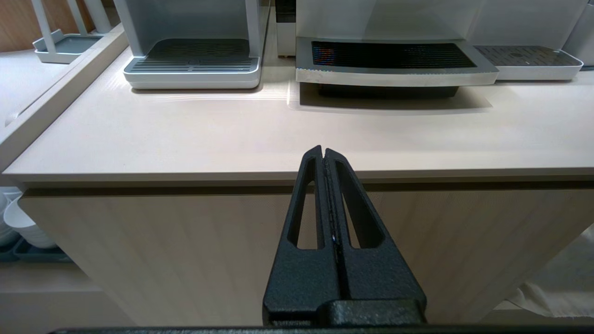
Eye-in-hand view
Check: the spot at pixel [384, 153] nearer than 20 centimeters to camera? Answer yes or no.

no

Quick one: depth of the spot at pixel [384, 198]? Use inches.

15.8

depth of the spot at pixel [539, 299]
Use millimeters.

740

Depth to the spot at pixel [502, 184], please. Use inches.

15.6

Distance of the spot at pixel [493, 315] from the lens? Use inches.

30.2

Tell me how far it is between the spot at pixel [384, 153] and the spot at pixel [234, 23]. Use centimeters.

38.5

